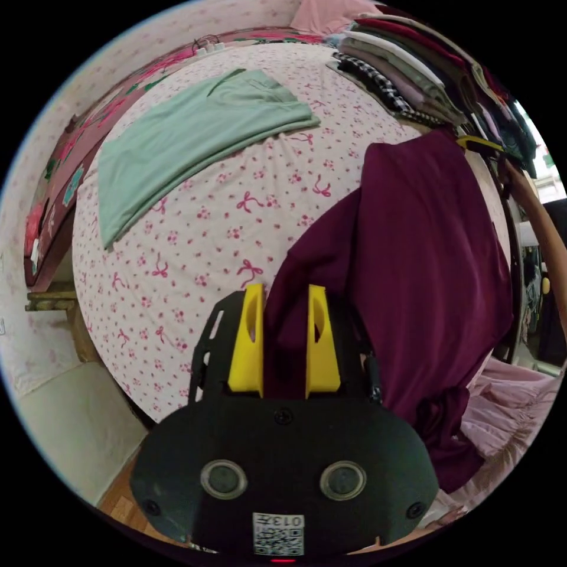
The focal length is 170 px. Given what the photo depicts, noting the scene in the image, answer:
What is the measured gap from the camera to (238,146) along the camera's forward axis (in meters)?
0.155

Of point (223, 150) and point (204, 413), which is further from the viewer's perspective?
point (223, 150)

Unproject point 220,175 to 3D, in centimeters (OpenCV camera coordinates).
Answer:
(-7.6, -13.2, 16.1)

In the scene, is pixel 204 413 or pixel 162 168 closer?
pixel 204 413

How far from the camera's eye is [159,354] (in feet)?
0.542

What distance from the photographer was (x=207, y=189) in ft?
0.530

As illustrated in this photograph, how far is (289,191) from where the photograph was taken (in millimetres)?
167

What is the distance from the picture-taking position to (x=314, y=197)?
0.553ft

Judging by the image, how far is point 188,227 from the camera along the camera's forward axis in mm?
162

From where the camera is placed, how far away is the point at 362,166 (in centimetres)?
17.1

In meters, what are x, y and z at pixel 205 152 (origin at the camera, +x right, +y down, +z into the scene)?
(-0.097, -0.163, 0.148)

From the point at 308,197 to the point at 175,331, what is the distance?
21.5cm

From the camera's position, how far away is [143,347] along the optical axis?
0.164 m

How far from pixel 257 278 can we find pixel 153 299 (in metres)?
0.131

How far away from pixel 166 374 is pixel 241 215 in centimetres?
22.0

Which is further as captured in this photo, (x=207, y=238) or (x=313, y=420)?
(x=207, y=238)

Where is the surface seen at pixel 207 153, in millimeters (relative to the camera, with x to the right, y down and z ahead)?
(-94, -161, 149)

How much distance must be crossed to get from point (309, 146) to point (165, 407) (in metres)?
0.415

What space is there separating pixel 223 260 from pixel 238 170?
0.109 m

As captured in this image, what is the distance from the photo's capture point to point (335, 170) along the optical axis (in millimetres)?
169

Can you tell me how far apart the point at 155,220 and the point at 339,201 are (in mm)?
222
